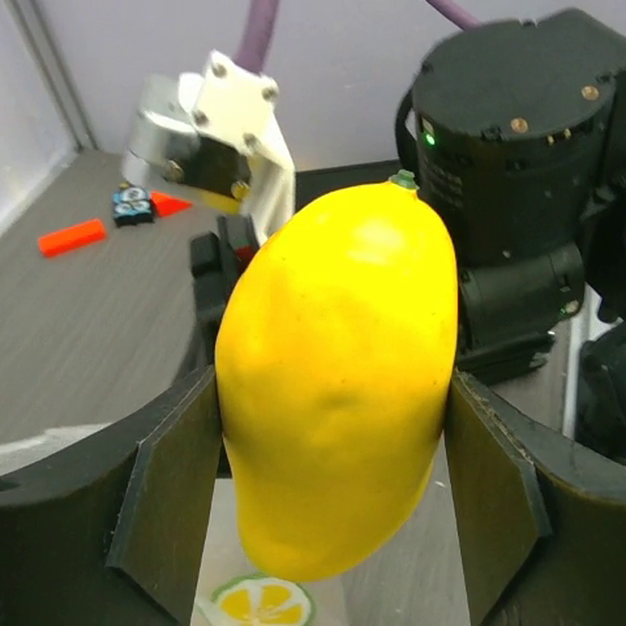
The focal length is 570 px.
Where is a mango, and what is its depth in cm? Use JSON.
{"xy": [335, 378], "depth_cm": 11.8}
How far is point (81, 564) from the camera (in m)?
0.067
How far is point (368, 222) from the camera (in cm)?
12.1
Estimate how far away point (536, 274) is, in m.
0.202
